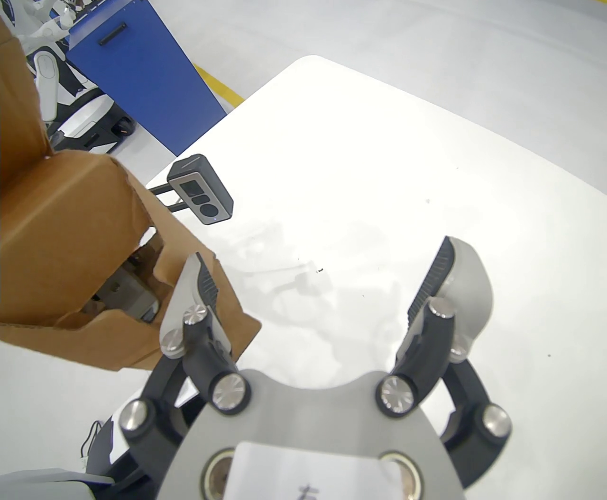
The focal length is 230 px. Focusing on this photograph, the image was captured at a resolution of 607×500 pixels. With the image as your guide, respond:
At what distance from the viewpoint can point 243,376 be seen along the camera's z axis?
0.060 metres

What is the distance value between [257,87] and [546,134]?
192.5 cm

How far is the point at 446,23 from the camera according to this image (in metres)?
1.600

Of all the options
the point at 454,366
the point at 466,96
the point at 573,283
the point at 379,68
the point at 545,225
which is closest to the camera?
the point at 454,366

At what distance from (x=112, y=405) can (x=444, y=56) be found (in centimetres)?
288.0

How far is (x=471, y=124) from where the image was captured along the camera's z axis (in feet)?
1.353

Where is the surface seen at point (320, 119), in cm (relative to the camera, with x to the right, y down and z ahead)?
(1.4, -26.9, 49.6)

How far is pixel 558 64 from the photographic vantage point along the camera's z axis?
1251 mm

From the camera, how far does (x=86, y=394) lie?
1.108 metres

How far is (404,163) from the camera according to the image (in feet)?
1.348

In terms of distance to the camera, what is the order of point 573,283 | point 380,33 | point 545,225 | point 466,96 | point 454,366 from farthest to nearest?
point 380,33, point 466,96, point 545,225, point 573,283, point 454,366

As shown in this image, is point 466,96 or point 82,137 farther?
point 82,137

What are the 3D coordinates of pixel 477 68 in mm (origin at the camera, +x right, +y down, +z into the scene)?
(1013, -1085, 1369)

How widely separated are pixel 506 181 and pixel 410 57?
1.712 m

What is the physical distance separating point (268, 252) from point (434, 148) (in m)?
0.352

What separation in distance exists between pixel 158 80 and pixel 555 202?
1.590 metres

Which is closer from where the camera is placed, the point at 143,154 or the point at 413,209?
the point at 413,209

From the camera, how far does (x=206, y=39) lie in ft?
7.967

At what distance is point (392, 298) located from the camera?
0.331 meters

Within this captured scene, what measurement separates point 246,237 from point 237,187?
12.4cm

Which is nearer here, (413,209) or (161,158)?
(413,209)

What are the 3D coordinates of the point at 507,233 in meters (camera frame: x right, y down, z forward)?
(0.281, -0.012, 0.330)

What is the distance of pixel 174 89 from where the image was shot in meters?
1.166
